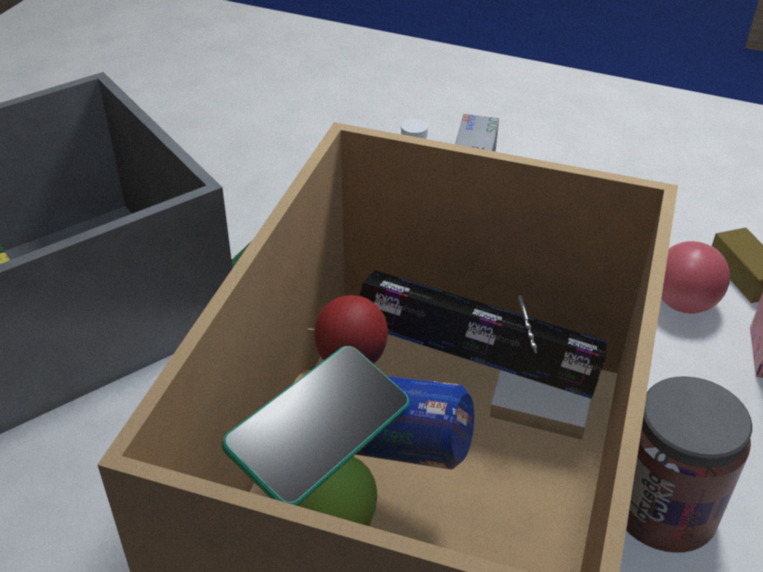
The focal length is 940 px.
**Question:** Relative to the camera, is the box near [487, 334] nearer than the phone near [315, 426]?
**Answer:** No.

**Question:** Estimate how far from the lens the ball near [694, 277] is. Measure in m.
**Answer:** Roughly 0.924 m.

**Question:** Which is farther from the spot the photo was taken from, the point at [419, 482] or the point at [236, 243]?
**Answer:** The point at [236, 243].

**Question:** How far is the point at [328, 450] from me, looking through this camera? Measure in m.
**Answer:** Roughly 0.652 m.

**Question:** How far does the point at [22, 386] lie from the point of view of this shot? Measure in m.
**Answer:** Roughly 0.831 m.

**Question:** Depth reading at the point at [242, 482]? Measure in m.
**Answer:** Roughly 0.774 m.

